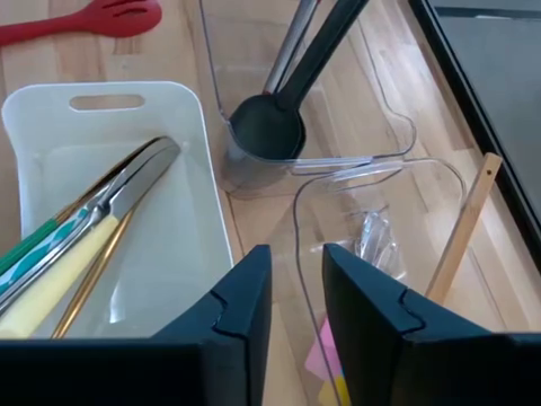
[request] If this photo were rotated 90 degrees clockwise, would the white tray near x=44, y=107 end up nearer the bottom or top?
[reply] top
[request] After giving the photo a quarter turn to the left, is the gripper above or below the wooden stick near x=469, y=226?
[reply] below
